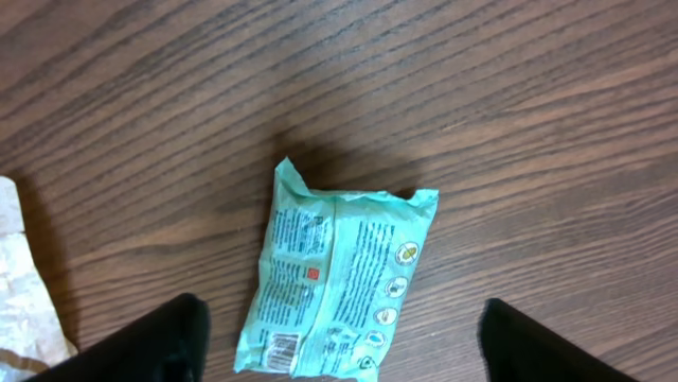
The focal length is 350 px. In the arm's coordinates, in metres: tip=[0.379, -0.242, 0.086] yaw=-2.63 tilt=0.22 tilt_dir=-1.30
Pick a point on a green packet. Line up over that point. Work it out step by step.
Green packet: at (344, 239)
Where the gripper would land: (331, 237)
Offset right in the image ≈ 0.005 m
Offset up in the image ≈ -0.001 m
Image right, in the arm's axes = (cos(yaw), sin(yaw)) = (cos(-2.63), sin(-2.63)) = (-0.872, -0.490)
Image up, in the arm's axes = (-sin(yaw), cos(yaw)) = (0.490, -0.872)
Move = offset right * image right + offset up * image up = 0.005 * (-0.872, -0.490) + (-0.001) * (0.490, -0.872) = (-0.005, -0.002) m
New position = tip + move = (0.379, -0.242) + (-0.005, -0.002) = (0.374, -0.244) m
Length of the move = sqrt((-0.005)^2 + (-0.002)^2) = 0.005 m
Lined up before moving (within 0.02 m)? 0.005 < 0.02, so yes
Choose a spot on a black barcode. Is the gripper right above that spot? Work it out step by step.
Black barcode: at (281, 354)
Where the gripper would land: (331, 237)
Offset right in the image ≈ -0.026 m
Offset up in the image ≈ -0.071 m
Image right, in the arm's axes = (cos(yaw), sin(yaw)) = (cos(-2.63), sin(-2.63)) = (-0.872, -0.490)
Image up, in the arm's axes = (-sin(yaw), cos(yaw)) = (0.490, -0.872)
Move = offset right * image right + offset up * image up = -0.026 * (-0.872, -0.490) + (-0.071) * (0.490, -0.872) = (-0.012, 0.075) m
New position = tip + move = (0.379, -0.242) + (-0.012, 0.075) = (0.367, -0.167) m
Length of the move = sqrt((-0.012)^2 + 0.075^2) = 0.076 m
Lined up (within 0.02 m)? 0.076 >= 0.02, so no
